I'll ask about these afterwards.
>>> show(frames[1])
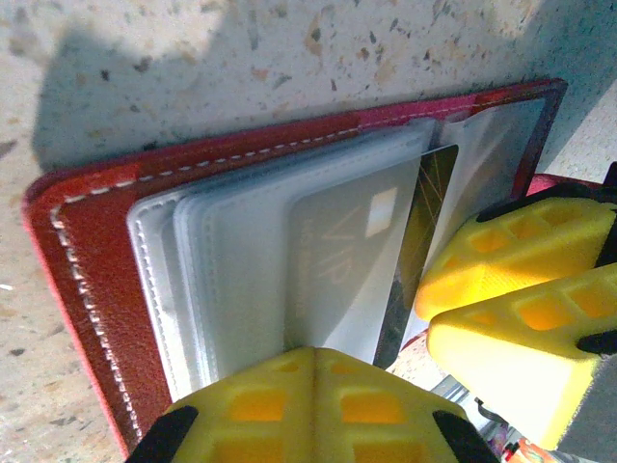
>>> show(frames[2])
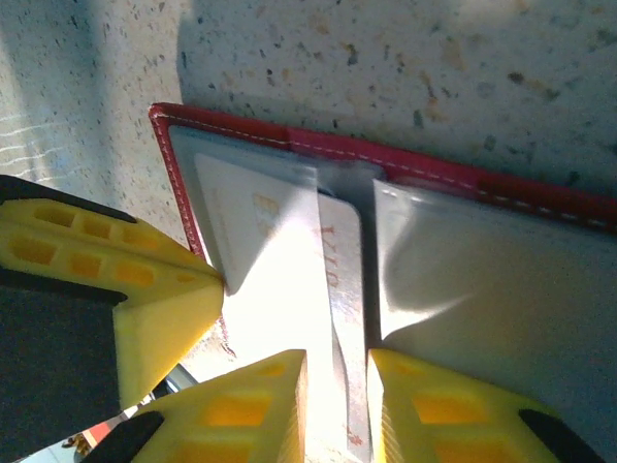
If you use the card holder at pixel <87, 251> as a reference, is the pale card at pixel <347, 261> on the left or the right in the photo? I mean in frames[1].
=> Right
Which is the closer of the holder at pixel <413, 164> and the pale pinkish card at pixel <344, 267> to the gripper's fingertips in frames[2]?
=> The pale pinkish card
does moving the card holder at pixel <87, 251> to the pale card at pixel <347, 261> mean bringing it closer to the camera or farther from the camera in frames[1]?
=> Farther
